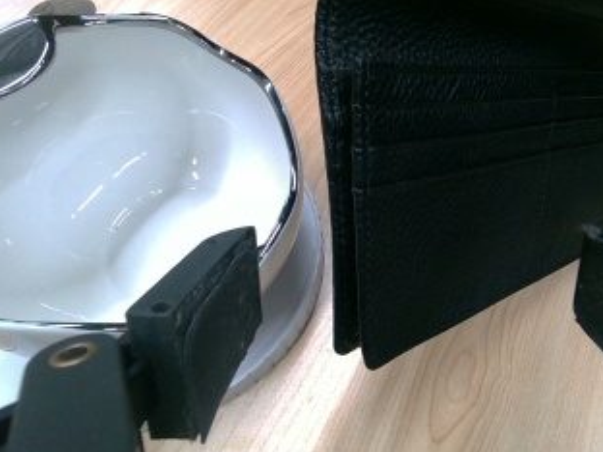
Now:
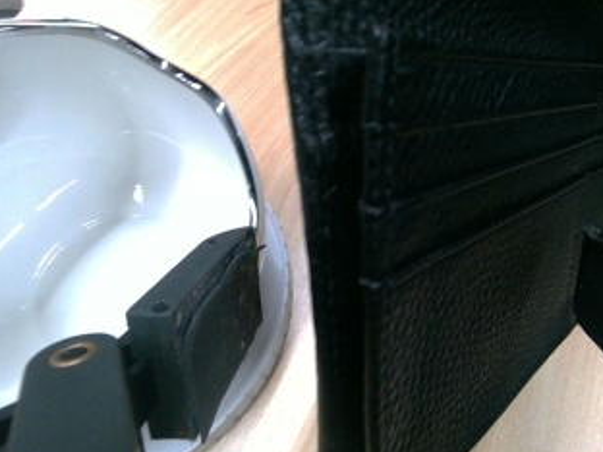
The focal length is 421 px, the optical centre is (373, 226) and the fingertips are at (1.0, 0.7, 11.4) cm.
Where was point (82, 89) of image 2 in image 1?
[154, 73]
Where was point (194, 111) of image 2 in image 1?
[246, 92]
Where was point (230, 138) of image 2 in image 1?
[278, 116]
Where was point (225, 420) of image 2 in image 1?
[244, 378]
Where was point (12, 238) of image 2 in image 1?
[94, 198]
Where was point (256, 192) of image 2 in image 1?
[297, 169]
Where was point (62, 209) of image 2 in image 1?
[134, 177]
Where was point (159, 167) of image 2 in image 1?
[217, 143]
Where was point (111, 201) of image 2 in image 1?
[174, 172]
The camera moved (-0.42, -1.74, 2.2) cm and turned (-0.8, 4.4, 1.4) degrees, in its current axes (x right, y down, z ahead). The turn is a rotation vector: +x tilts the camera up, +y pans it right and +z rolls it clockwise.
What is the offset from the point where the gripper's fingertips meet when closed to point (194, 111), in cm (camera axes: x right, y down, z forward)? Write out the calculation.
In image 1: (246, 92)
Lens distortion: small
Without the rotation = (246, 92) rotated by (0.8, -4.4, -1.4) degrees = (206, 85)
Shift in y = 85 - 111 = -26 px
Pixels from centre = 85 - 226 = -141 px
Depth = (focal length × move down - pixels from centre × move ahead) / shift = (421 × (-1.74) - (-141) × 2.2) / (-26) = (-732.54 - (-310.2)) / (-26) = -422.34 / (-26) = 16.2 cm
Right of the camera = (x - centre x) × depth / focal length = (194 - 373) × 16.2 / 421 = -6.9 cm
Down from the camera = (y - centre y) × depth / focal length = (111 - 226) × 16.2 / 421 = -4.4 cm
From the fingertips = (right, down, depth) - fingertips = (-6.9, -4.4, 16.2) - (1.0, 0.7, 11.4) = (-7.9, -5.1, 4.8) cm
Between the fingers? no
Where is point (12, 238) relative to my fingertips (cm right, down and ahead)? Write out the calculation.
In image 1: (94, 198)
Lens distortion: small
Without the rotation = (94, 198) rotated by (0.8, -4.4, -1.4) degrees = (44, 198)
Shift in y = 198 - 238 = -40 px
Pixels from centre = 198 - 226 = -28 px
Depth = (focal length × move down - pixels from centre × move ahead) / shift = (421 × (-1.74) - (-28) × 2.2) / (-40) = (-732.54 - (-61.6)) / (-40) = -670.94 / (-40) = 16.8 cm
Right of the camera ≈ -14.6 cm
Down from the camera ≈ 0.5 cm
From the fingertips = (right, down, depth) - fingertips = (-14.6, 0.5, 16.8) - (1.0, 0.7, 11.4) = (-15.6, -0.2, 5.4) cm
Between the fingers? no
